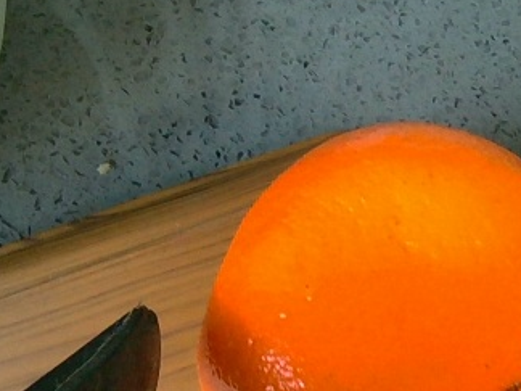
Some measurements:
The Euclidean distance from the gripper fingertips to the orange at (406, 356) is 1.2 cm.
